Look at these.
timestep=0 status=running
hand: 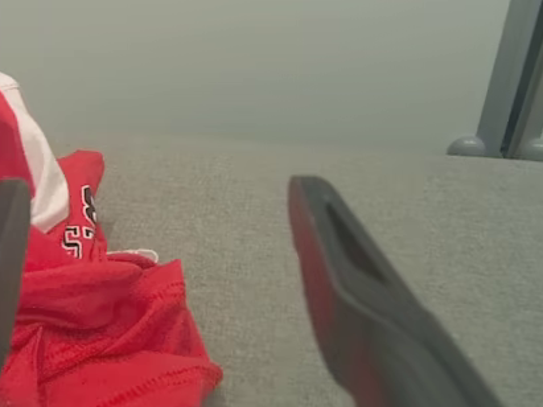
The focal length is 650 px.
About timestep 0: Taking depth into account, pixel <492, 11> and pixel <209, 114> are 321 millimetres apart.
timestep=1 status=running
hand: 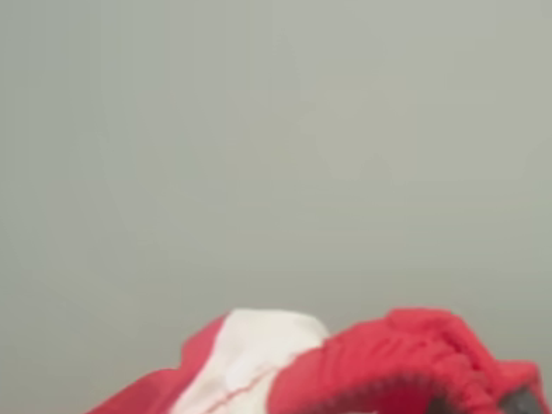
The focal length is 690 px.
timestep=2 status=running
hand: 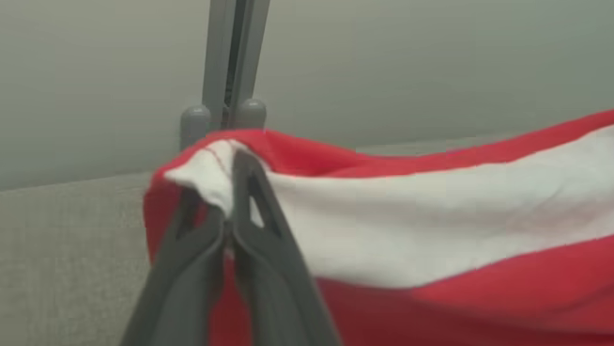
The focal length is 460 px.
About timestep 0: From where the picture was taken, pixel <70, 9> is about 693 millimetres away.
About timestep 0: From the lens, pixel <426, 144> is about 768 millimetres away.
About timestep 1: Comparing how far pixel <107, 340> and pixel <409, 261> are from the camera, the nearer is pixel <409, 261>.
